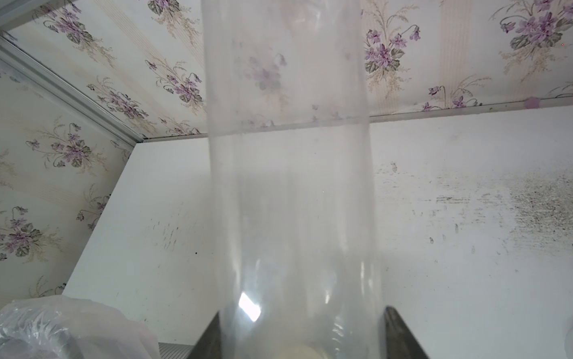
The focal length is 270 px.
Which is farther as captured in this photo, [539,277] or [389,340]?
[539,277]

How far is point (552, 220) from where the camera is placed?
1.104 ft

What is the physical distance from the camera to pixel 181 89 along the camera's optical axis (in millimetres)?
663

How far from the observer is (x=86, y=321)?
0.26 metres

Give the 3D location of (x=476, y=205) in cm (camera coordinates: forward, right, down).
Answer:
(38.5, 28.7, 3.6)

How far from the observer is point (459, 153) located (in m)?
0.43

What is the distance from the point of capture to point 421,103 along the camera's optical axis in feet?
1.67

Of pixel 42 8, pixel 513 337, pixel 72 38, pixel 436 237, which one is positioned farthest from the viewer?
pixel 72 38

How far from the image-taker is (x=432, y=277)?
0.37 meters

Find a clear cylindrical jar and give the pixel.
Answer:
[289, 178]

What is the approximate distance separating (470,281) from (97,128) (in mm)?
938

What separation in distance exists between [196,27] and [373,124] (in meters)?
0.38

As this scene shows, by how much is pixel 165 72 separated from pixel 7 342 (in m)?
0.50

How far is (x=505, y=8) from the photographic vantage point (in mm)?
347

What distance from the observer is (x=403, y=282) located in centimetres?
38.6

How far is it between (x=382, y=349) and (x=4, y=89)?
879 mm

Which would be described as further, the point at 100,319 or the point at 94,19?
the point at 94,19

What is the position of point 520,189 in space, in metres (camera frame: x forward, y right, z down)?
(0.368, 0.343, 0.014)
